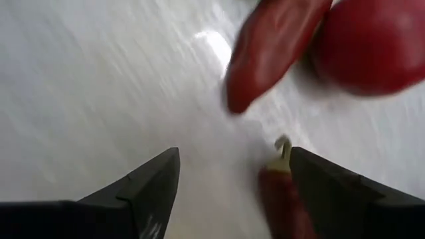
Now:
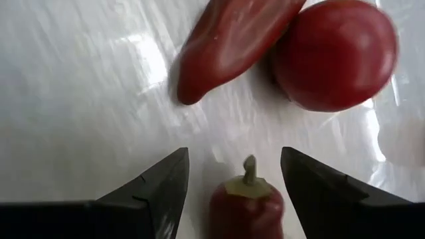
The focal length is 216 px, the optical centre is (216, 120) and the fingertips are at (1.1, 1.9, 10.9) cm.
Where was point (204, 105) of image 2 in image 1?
[254, 109]
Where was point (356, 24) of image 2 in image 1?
[391, 5]
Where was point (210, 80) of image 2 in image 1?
[252, 92]
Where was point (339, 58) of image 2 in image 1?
[377, 44]
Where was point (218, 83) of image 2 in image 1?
[260, 93]
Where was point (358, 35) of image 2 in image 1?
[395, 16]
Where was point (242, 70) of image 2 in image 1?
[279, 77]
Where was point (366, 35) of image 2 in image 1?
[406, 13]
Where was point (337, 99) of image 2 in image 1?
[386, 84]
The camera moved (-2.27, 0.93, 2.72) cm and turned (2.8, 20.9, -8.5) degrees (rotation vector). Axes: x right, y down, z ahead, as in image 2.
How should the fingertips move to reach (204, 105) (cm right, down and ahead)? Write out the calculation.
Same point in image 1: (254, 109)
Lens distortion: small
Corrected for the turn = (254, 109) rotated by (-2.8, -20.9, 8.5) degrees = (175, 119)
Shift in x = 175 − 204 = -29 px
Pixels from centre = 175 − 216 = -41 px
Depth = (focal length × move right − pixels from centre × move ahead) / shift = (216 × (-2.27) − (-41) × 2.72) / (-29) = (-490.32 − (-111.52)) / (-29) = -378.8 / (-29) = 13.1 cm
Right of the camera = (x − centre x) × depth / focal length = (204 − 216) × 13.1 / 216 = -0.7 cm
Down from the camera = (y − centre y) × depth / focal length = (105 − 120) × 13.1 / 216 = -0.9 cm
From the fingertips = (right, down, depth) − fingertips = (-0.7, -0.9, 13.1) − (1.1, 1.9, 10.9) = (-1.8, -2.8, 2.2) cm
If I closed now, would that point be between the fingertips? no
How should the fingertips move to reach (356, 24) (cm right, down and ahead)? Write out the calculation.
Same point in image 1: (391, 5)
Lens distortion: small
Corrected for the turn = (391, 5) rotated by (-2.8, -20.9, 8.5) degrees = (295, 55)
Shift in x = 295 − 356 = -61 px
Pixels from centre = 295 − 216 = 79 px
Depth = (focal length × move right − pixels from centre × move ahead) / shift = (216 × (-2.27) − 79 × 2.72) / (-61) = (-490.32 − 214.88) / (-61) = -705.2 / (-61) = 11.6 cm
Right of the camera = (x − centre x) × depth / focal length = (356 − 216) × 11.6 / 216 = 7.5 cm
Down from the camera = (y − centre y) × depth / focal length = (24 − 120) × 11.6 / 216 = -5.2 cm
From the fingertips = (right, down, depth) − fingertips = (7.5, -5.2, 11.6) − (1.1, 1.9, 10.9) = (6.4, -7.1, 0.7) cm
If I closed now, would that point be between the fingertips? no
